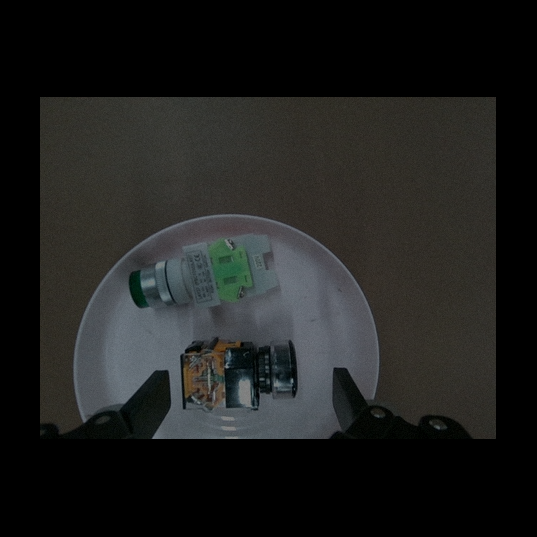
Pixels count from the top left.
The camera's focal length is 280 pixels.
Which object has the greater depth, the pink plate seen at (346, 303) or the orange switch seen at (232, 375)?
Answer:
The pink plate
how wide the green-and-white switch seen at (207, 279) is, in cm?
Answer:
3.6 cm
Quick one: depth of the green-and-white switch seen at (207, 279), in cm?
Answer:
15.6 cm
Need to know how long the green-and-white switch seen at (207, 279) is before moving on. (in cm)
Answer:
7.8 cm
